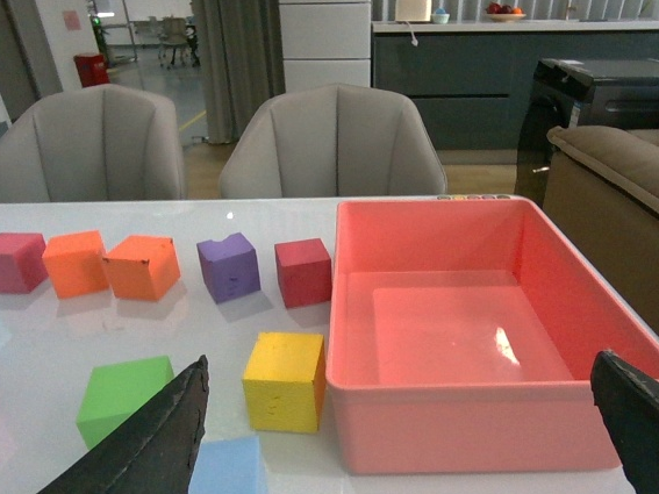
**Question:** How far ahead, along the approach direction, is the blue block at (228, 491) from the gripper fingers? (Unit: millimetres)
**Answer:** 100mm ahead.

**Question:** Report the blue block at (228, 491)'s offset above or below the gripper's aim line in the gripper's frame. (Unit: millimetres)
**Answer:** Move 195mm down.

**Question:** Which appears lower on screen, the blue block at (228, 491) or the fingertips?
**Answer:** The blue block at (228, 491) is lower in the image.

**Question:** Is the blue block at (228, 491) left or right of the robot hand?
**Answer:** Confirmed: left.

